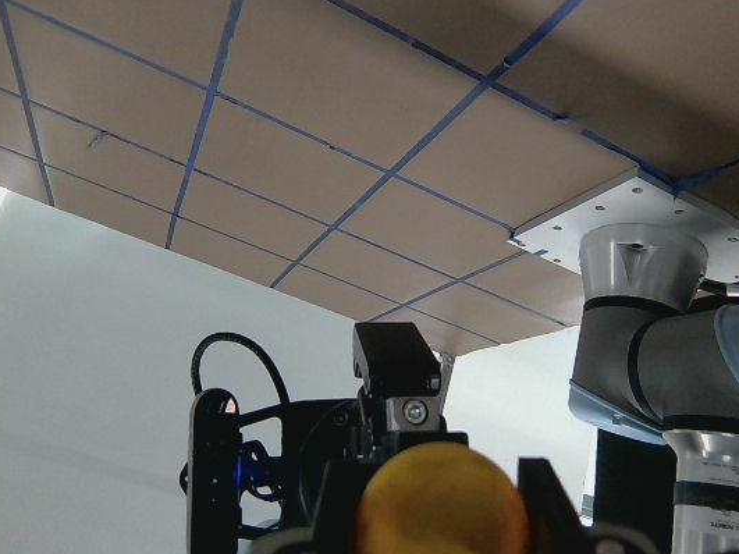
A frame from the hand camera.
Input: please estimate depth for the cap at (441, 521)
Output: ~6.2 inches
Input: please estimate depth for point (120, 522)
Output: ~55.9 inches
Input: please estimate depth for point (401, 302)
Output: ~51.8 inches
